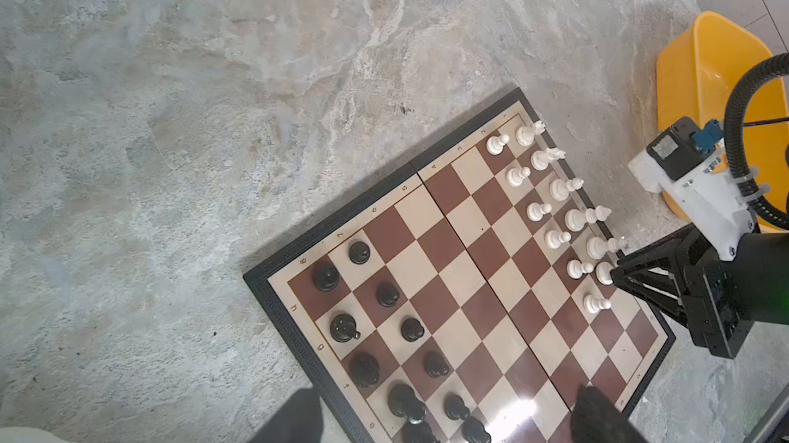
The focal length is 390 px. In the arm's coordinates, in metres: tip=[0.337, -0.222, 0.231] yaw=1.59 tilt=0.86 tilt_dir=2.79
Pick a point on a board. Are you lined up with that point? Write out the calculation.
Board: pixel (464, 257)
Going straight down, the gripper lands at: (326, 352)
Gap right in the picture ≈ 0.105 m
Gap up in the picture ≈ 0.066 m
Picture right, in the arm's axes = (cos(yaw), sin(yaw)) = (cos(1.59), sin(1.59)) = (-0.019, 1.000)
Picture up, in the arm's axes = (-sin(yaw), cos(yaw)) = (-1.000, -0.019)
Move = gap right × picture right + gap up × picture up = 0.105 × (-0.019, 1.000) + 0.066 × (-1.000, -0.019) = (-0.068, 0.104) m
Goal = tip + move = (0.337, -0.222) + (-0.068, 0.104) = (0.269, -0.118) m
Distance to move = √((-0.068)² + 0.104²) = 0.124 m
Lined up (within 0.02 m)? 0.124 ≥ 0.02, so no
